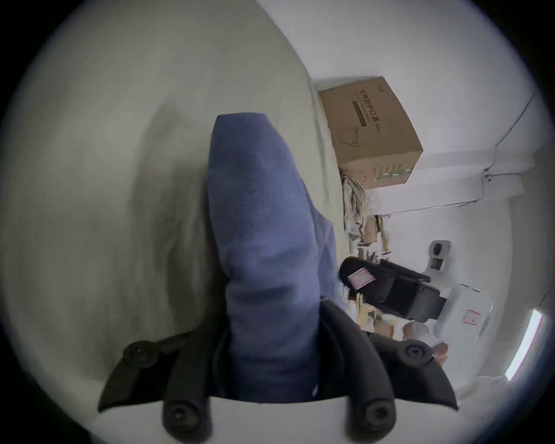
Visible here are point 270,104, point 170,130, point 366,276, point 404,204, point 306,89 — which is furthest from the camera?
point 404,204

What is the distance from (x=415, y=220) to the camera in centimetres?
240.6

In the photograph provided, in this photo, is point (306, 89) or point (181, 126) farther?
point (306, 89)

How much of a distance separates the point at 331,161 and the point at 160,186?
23.77 inches

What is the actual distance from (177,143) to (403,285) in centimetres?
20.5

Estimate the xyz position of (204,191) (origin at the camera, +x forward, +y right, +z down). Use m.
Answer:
(0.089, -0.043, -0.018)

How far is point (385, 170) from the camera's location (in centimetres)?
82.2

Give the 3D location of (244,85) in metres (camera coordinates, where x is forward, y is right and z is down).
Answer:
(0.134, -0.035, -0.147)

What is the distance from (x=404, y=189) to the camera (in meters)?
2.425

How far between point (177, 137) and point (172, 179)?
2.6cm

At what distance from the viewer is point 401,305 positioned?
111 mm

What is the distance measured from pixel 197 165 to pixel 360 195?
2.724 feet

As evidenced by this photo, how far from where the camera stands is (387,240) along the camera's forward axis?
264.7 cm

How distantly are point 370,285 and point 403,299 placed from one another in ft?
0.121

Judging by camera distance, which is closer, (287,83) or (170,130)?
(170,130)

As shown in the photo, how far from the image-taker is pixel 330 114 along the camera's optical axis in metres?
0.824

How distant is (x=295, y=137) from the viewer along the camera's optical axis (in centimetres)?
24.7

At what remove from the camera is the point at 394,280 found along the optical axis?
0.125 meters

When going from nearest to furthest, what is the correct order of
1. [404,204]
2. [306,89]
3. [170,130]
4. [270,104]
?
[170,130], [270,104], [306,89], [404,204]

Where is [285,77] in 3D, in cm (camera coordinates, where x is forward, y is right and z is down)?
(26.6, 1.6, -31.6)

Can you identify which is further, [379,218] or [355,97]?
[379,218]

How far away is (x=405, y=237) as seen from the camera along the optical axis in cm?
249.2
